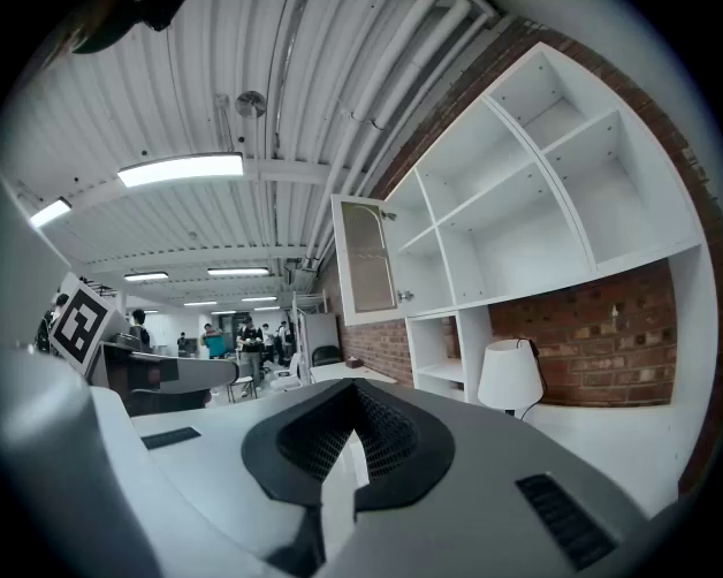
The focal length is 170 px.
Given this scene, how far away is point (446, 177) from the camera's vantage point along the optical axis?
72.4 centimetres

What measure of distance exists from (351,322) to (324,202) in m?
1.47

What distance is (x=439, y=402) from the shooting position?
73mm

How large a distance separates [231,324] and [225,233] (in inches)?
105.51

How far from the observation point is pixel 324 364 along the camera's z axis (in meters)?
2.44

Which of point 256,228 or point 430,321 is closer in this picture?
point 430,321

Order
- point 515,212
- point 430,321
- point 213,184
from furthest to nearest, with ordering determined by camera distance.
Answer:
point 213,184 > point 430,321 > point 515,212

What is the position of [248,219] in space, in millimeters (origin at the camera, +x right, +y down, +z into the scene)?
(-1673, -1038, 2211)

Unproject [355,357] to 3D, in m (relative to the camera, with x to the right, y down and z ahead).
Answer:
(-0.085, 0.920, 2.232)

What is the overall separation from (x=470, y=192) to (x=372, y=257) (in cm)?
55.8

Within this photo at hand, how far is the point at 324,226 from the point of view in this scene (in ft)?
7.75

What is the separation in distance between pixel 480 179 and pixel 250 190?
226.5 centimetres

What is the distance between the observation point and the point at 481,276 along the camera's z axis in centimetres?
65.6

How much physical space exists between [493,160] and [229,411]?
0.99 m

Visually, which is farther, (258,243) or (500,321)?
(258,243)

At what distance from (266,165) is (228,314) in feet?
13.39

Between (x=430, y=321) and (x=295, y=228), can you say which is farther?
(x=295, y=228)

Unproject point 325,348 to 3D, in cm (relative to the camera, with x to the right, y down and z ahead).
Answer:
(-55.0, 89.9, 251.9)

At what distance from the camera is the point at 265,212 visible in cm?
206.5

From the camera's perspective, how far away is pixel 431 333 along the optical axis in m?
0.82

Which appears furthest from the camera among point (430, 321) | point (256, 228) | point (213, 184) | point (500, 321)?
point (256, 228)

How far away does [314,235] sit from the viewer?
226.7cm

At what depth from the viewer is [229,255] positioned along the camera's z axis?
9.212 feet
